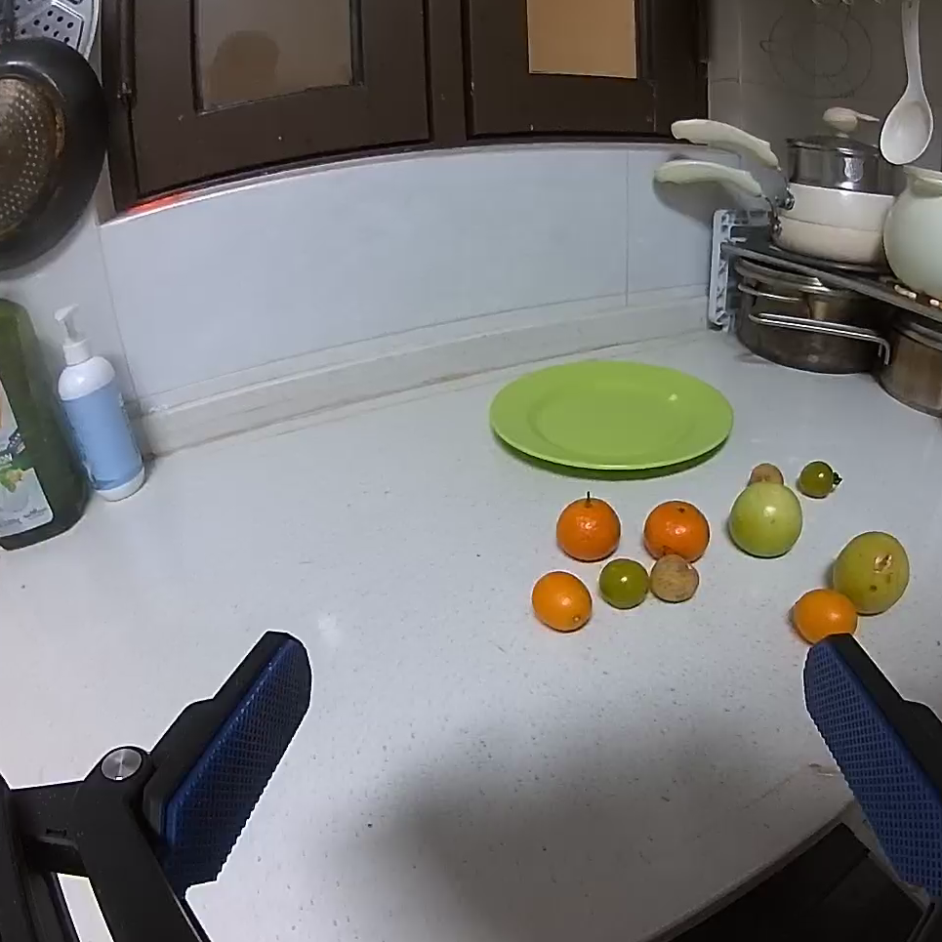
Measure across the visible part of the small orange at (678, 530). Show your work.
True span: about 4.2 cm
Edge pixels: (644, 526), (710, 534)
Apparent span = sqrt((710 - 644)^2 + (534 - 526)^2) = 66 px
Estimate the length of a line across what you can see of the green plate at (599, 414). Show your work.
True span: about 21.7 cm
Edge pixels: (490, 415), (732, 415)
Apparent span = 732 - 490 = 242 px
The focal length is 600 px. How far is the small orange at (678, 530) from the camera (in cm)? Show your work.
Depth = focal length * true span / apparent span = 600 * 4.2 / 66 = 38.2 cm
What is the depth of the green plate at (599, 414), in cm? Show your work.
Depth = focal length * true span / apparent span = 600 * 21.7 / 242 = 53.8 cm
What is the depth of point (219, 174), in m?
0.502
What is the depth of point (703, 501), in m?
0.441
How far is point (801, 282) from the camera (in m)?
0.612
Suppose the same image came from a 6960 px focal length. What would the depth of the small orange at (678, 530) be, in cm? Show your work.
Depth = focal length * true span / apparent span = 6960 * 4.2 / 66 = 442.9 cm
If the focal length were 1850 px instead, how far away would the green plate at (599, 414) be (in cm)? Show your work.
Depth = focal length * true span / apparent span = 1850 * 21.7 / 242 = 165.9 cm
